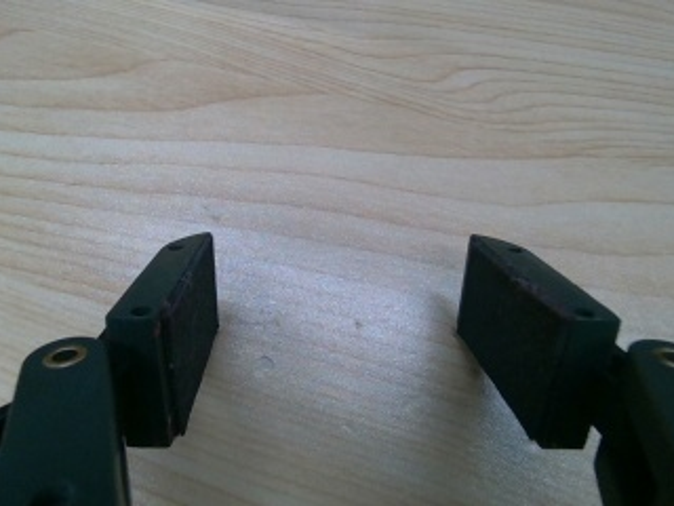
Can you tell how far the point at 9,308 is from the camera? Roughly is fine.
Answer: The camera is 4 inches from the point at 9,308.
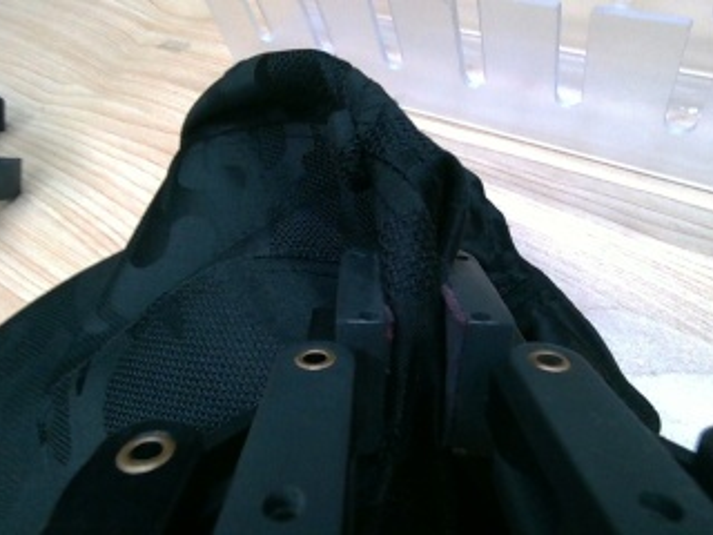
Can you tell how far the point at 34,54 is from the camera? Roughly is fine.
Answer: The camera is 14 inches from the point at 34,54.
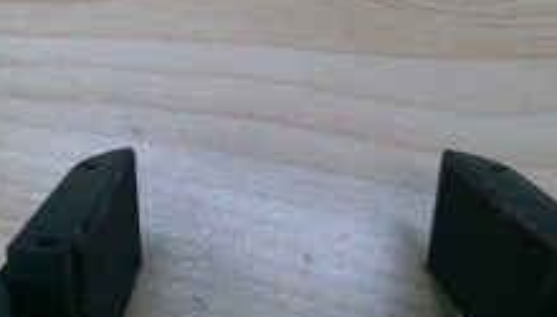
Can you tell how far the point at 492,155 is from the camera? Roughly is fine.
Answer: The camera is 5 inches from the point at 492,155.
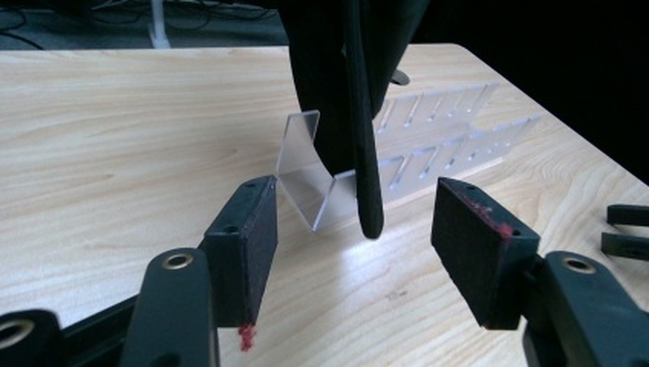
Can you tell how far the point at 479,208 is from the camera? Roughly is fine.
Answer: The camera is 3 inches from the point at 479,208.
